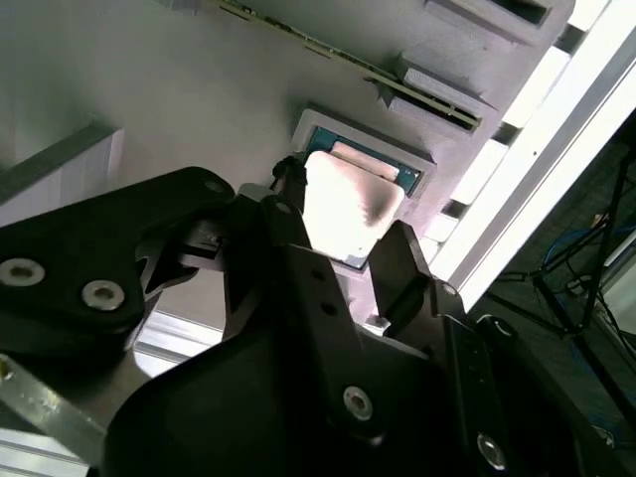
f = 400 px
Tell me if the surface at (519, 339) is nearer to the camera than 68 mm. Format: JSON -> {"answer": false}
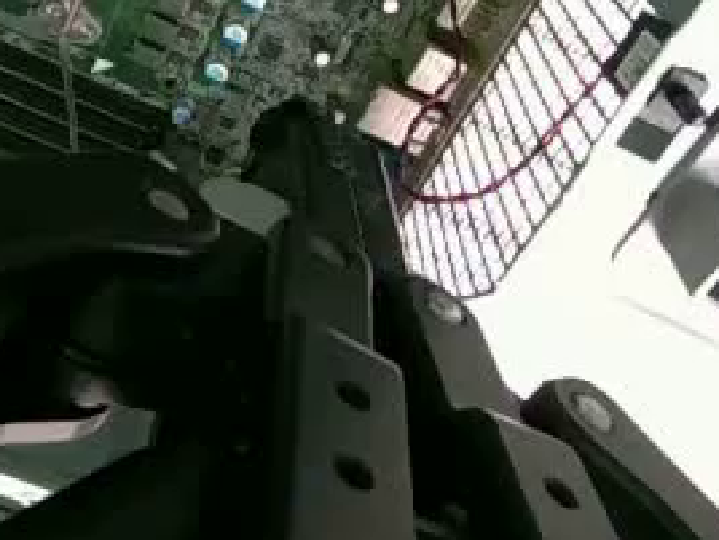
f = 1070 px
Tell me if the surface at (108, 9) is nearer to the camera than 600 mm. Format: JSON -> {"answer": true}
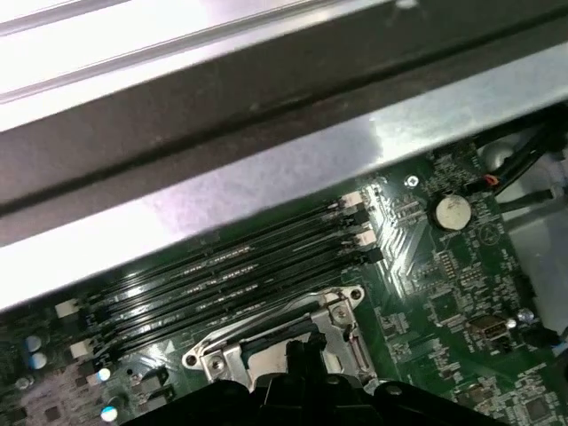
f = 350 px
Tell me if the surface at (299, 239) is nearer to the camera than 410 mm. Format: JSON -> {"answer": true}
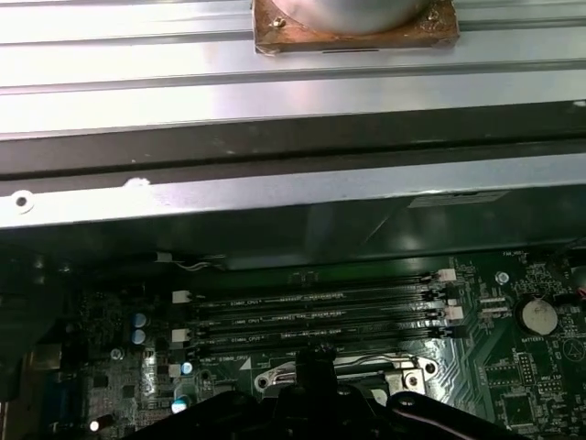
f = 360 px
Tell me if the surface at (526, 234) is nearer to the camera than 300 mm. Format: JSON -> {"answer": true}
